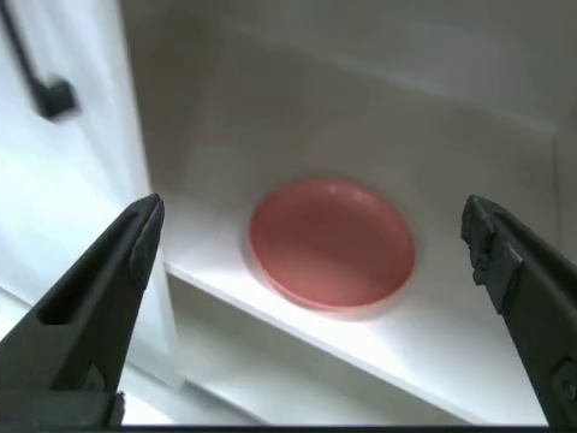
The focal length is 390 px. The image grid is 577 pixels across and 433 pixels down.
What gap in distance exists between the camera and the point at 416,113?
1.889ft

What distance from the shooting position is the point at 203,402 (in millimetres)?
658

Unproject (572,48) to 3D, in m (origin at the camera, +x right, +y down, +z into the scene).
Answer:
(0.377, -0.223, 0.516)

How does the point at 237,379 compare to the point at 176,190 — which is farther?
the point at 237,379

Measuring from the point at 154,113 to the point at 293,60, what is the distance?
0.803 ft

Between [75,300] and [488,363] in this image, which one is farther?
[488,363]

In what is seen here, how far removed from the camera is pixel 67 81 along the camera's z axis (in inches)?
8.90

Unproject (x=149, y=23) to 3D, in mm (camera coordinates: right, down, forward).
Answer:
(-234, -324, 655)

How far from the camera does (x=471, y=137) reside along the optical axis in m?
0.546

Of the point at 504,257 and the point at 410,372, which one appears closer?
the point at 504,257

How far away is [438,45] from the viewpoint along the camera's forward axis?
588 millimetres

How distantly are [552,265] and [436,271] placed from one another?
1.049ft

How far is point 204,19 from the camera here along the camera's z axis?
0.693 metres

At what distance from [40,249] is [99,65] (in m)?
0.297

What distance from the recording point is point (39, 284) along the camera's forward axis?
0.512m

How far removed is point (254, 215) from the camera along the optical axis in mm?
398

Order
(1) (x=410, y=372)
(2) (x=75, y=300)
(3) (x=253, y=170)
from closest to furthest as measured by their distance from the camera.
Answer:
(2) (x=75, y=300)
(1) (x=410, y=372)
(3) (x=253, y=170)

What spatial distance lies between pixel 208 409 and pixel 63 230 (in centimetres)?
43.1

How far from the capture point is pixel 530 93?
1.912 ft

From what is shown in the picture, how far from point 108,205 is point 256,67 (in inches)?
15.23

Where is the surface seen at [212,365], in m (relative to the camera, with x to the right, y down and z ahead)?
(-0.116, 0.225, 0.590)

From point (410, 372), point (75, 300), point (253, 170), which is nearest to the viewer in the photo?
point (75, 300)

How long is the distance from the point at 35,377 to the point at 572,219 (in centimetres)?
53.2
